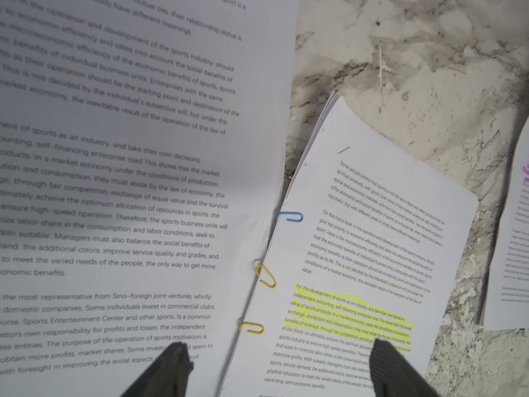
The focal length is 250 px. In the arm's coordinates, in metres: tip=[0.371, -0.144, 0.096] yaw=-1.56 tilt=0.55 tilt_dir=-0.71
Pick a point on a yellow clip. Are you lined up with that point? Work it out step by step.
Yellow clip: at (266, 275)
Where the gripper would land: (229, 282)
Offset right in the picture: about 0.027 m
Offset up in the picture: about 0.002 m
Picture right, in the arm's axes = (cos(yaw), sin(yaw)) = (cos(-1.56), sin(-1.56)) = (0.011, -1.000)
Picture up, in the arm's axes = (-sin(yaw), cos(yaw)) = (1.000, 0.011)
Move = offset right * picture right + offset up * picture up = 0.027 * (0.011, -1.000) + 0.002 * (1.000, 0.011) = (0.002, -0.027) m
Goal = tip + move = (0.371, -0.144) + (0.002, -0.027) = (0.373, -0.171) m
Distance to move = sqrt(0.002^2 + (-0.027)^2) = 0.027 m
Lined up (within 0.02 m)? 0.027 >= 0.02, so no
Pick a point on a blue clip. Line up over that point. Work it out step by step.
Blue clip: at (290, 216)
Where the gripper would land: (229, 282)
Offset right in the picture: about 0.046 m
Offset up in the picture: about 0.042 m
Picture right, in the arm's axes = (cos(yaw), sin(yaw)) = (cos(-1.56), sin(-1.56)) = (0.011, -1.000)
Picture up, in the arm's axes = (-sin(yaw), cos(yaw)) = (1.000, 0.011)
Move = offset right * picture right + offset up * picture up = 0.046 * (0.011, -1.000) + 0.042 * (1.000, 0.011) = (0.043, -0.046) m
Goal = tip + move = (0.371, -0.144) + (0.043, -0.046) = (0.414, -0.190) m
Distance to move = sqrt(0.043^2 + (-0.046)^2) = 0.063 m
Lined up before moving (within 0.02 m)? 0.063 >= 0.02, so no
